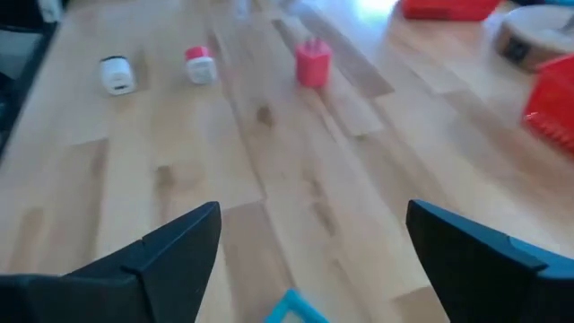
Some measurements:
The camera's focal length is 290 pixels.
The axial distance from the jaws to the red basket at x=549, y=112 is 7 inches.
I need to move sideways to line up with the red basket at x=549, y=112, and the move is 9 inches right.
